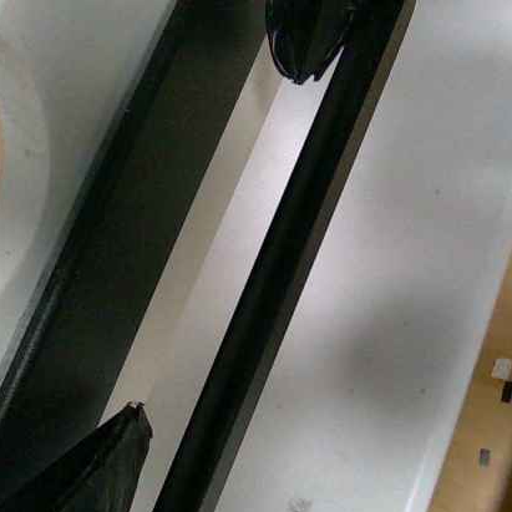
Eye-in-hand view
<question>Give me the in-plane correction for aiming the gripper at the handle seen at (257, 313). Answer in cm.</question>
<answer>1.6 left; 2.2 up</answer>
